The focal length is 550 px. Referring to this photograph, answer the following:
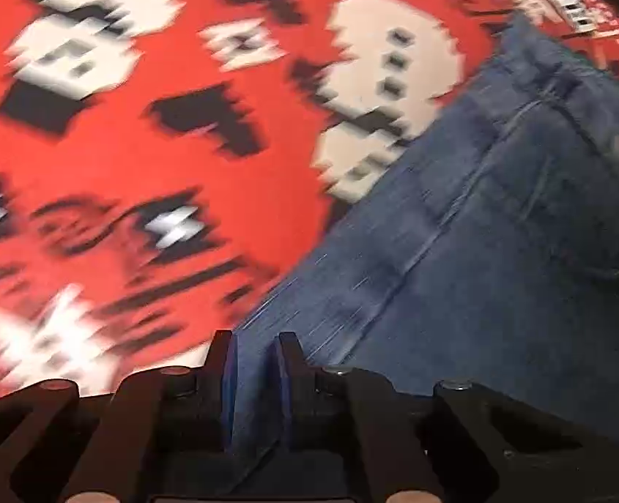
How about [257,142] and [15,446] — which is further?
[257,142]

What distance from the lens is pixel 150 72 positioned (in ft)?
0.65

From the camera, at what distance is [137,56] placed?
19.7 cm

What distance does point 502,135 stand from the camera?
0.750 feet

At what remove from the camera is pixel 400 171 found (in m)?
0.21

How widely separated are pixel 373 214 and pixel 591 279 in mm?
108

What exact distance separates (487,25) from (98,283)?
0.797ft

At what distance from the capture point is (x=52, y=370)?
0.15 metres

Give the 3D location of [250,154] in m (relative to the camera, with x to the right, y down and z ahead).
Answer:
(-0.021, -0.036, 0.199)

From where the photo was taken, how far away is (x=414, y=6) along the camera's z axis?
26.0 centimetres

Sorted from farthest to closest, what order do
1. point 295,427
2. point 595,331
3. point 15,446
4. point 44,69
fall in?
point 595,331 → point 44,69 → point 295,427 → point 15,446

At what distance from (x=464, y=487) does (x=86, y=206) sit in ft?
0.48

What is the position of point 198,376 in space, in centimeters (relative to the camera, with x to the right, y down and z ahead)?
(-2.2, 2.6, 10.9)

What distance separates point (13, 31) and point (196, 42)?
77 mm

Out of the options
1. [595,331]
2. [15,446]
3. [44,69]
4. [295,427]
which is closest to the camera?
[15,446]

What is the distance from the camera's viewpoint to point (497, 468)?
6.9 centimetres

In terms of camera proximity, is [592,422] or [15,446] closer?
[15,446]

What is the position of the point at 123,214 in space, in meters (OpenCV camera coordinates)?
(-0.062, -0.012, 0.175)

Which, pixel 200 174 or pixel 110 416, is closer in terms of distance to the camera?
pixel 110 416

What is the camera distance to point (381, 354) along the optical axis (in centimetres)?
18.0

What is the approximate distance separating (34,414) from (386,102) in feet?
0.63

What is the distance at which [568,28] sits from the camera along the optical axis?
0.31 m

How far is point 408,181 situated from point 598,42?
0.745 feet
